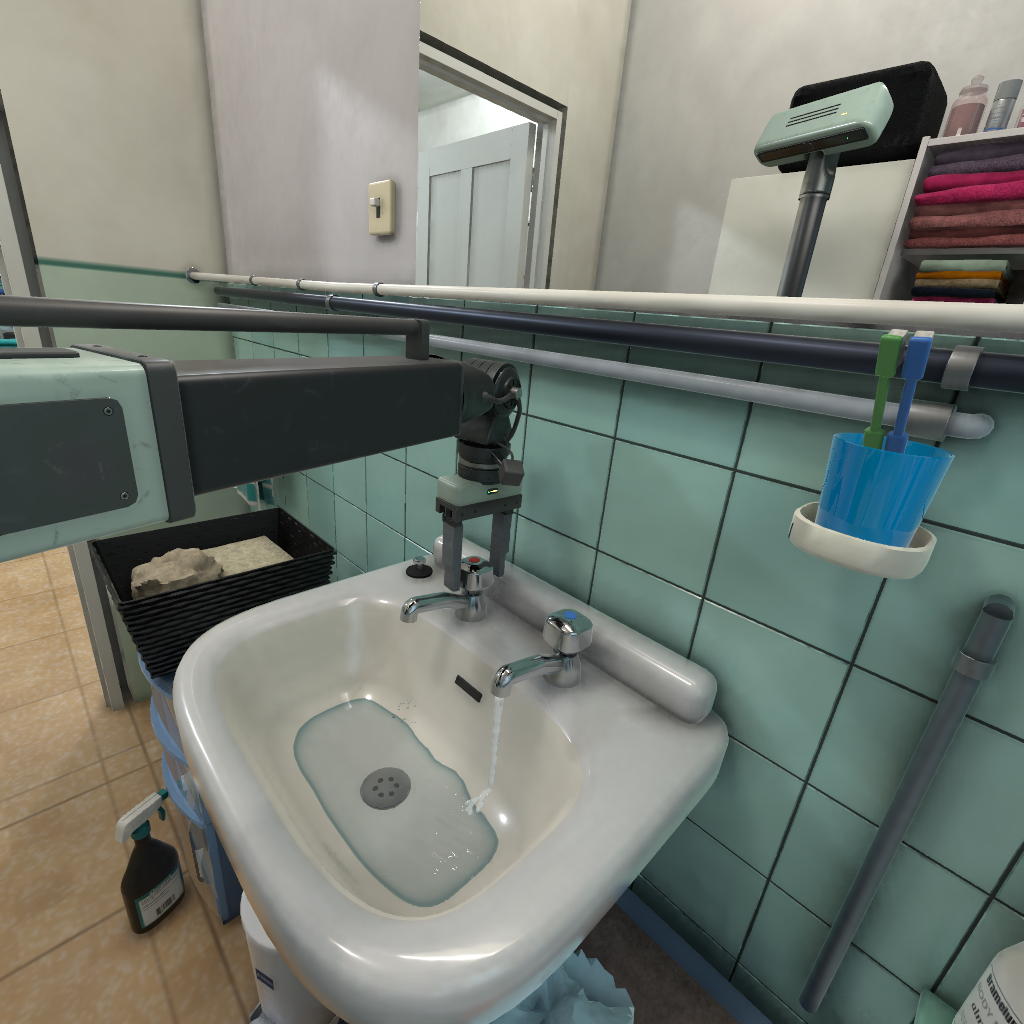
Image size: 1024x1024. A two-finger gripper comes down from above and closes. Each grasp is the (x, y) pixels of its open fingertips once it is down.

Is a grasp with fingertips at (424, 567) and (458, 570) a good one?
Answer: No

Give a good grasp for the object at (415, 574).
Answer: [[401, 570], [436, 572]]

